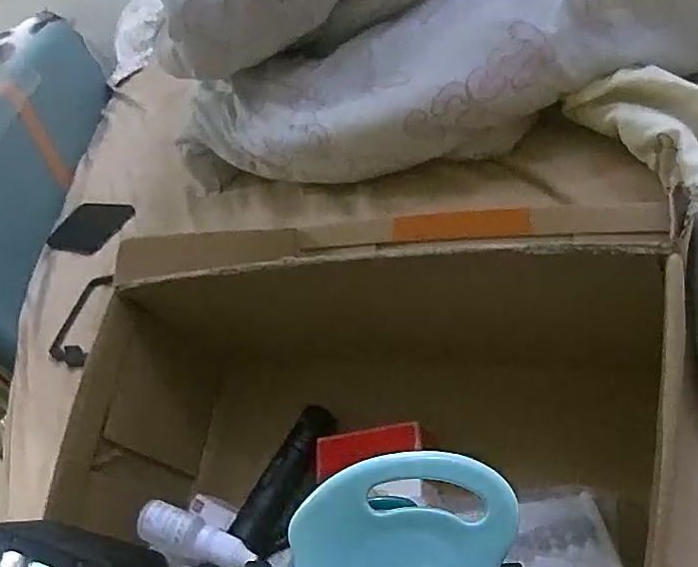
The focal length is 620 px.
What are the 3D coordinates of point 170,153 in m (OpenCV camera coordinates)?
(-0.230, -0.174, 0.769)

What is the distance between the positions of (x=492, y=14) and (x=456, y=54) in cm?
4.2

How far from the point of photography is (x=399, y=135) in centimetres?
44.5

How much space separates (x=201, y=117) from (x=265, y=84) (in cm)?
9.3

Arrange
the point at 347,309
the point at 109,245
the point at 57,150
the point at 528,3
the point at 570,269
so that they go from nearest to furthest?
the point at 570,269, the point at 347,309, the point at 528,3, the point at 109,245, the point at 57,150

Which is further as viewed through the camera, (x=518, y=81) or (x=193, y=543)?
(x=518, y=81)

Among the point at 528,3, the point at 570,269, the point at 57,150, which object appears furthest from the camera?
the point at 57,150

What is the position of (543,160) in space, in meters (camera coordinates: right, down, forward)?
(0.144, -0.097, 0.444)

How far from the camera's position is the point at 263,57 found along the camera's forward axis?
1.595 feet

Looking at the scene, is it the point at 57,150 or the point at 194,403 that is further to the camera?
the point at 57,150

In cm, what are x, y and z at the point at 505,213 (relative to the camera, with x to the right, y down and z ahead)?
(10.4, -4.9, 40.5)

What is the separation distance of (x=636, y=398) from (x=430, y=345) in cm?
10.6

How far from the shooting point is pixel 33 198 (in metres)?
0.752

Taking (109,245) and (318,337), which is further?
(109,245)

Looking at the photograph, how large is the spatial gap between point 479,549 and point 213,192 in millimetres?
570

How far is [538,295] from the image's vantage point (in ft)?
0.797

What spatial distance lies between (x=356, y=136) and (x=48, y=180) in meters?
0.564

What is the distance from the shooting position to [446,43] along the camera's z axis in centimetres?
43.4

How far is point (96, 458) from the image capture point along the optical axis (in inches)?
11.67

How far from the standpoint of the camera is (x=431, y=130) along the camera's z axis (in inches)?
17.31

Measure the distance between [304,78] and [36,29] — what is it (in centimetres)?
96.7

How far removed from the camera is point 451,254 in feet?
0.772

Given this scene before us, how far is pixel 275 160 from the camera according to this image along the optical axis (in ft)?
1.689
